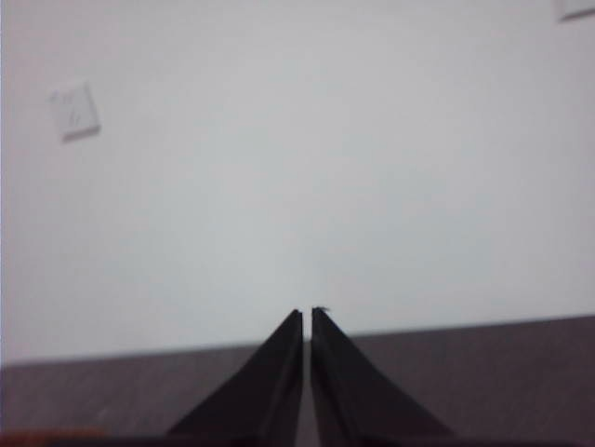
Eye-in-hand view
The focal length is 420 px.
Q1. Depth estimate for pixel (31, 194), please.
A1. Roughly 33.9 inches.

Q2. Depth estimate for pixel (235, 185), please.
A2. Roughly 30.4 inches.

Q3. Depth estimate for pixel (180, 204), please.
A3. Roughly 31.5 inches.

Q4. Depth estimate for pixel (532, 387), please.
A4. Roughly 22.0 inches.

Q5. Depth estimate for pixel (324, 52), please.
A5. Roughly 27.5 inches.

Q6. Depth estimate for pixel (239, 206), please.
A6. Roughly 30.6 inches.

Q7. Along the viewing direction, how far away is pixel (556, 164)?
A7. Roughly 26.0 inches.

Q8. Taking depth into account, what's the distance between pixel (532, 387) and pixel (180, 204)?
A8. Roughly 25.2 inches.

